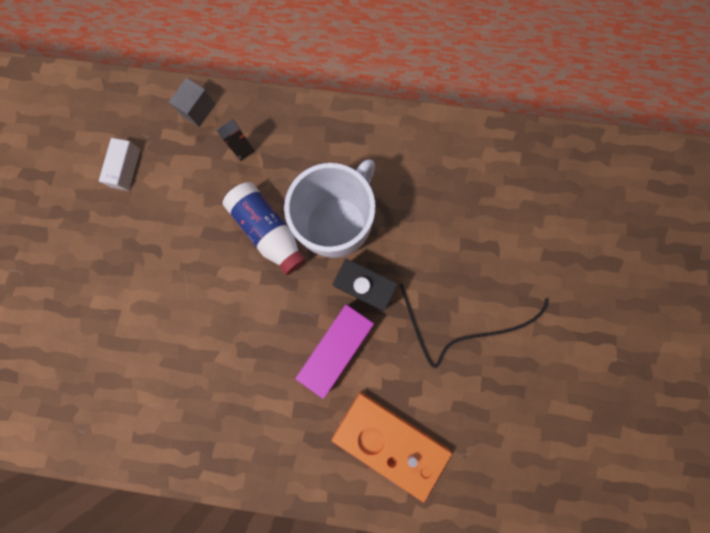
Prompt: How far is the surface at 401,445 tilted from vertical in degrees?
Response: 90

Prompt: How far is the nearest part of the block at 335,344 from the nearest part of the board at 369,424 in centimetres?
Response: 3

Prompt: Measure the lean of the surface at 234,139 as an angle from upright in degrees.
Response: 1

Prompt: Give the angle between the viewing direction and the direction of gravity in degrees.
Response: 7

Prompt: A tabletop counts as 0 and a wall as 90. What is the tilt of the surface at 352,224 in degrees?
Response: 0

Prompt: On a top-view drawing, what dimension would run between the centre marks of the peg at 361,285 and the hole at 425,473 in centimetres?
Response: 22

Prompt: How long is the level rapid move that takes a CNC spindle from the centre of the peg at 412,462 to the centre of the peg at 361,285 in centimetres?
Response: 20

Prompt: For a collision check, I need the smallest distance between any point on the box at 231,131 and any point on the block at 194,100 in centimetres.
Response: 6

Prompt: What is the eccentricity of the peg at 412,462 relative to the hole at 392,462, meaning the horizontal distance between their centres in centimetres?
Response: 2

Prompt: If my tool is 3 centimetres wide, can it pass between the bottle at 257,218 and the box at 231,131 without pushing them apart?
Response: Yes

